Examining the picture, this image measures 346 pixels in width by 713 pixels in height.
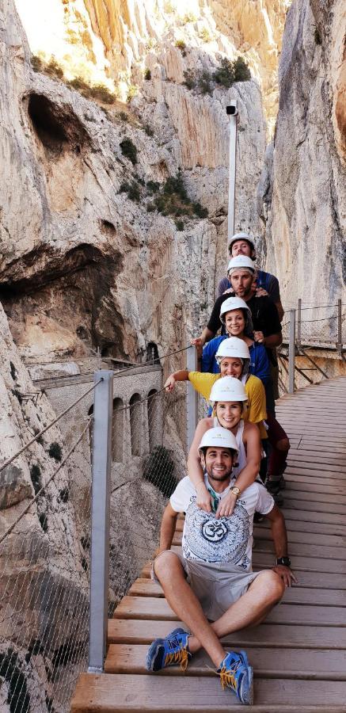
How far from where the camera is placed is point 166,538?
2.55 metres

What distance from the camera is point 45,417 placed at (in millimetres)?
13781

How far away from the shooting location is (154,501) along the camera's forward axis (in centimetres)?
1645

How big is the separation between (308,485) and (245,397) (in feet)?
7.26

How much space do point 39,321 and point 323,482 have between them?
22.0 metres

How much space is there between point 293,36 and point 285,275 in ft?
22.7

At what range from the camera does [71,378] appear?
19422mm

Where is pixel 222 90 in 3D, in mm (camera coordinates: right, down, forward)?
(3058, -16546, 29656)

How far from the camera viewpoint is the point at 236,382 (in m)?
2.58

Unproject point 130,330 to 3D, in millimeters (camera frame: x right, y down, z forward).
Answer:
(-2340, -1409, 26062)

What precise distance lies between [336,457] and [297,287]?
31.0 feet

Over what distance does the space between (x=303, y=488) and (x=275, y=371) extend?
114 cm

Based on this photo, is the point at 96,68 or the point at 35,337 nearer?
the point at 35,337

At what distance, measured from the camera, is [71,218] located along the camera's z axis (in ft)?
79.5

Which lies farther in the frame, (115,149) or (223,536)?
(115,149)

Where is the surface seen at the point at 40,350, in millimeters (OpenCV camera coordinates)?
(-6539, -294, 23547)

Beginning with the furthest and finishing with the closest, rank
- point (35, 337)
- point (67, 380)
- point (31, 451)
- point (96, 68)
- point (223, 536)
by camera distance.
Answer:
1. point (96, 68)
2. point (35, 337)
3. point (67, 380)
4. point (31, 451)
5. point (223, 536)

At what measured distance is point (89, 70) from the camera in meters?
27.7

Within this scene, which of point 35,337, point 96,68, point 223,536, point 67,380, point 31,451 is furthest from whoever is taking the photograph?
point 96,68

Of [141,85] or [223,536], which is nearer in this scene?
[223,536]

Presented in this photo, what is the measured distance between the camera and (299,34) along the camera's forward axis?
12.9 metres

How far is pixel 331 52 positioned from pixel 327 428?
731 centimetres

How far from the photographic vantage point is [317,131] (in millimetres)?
12203
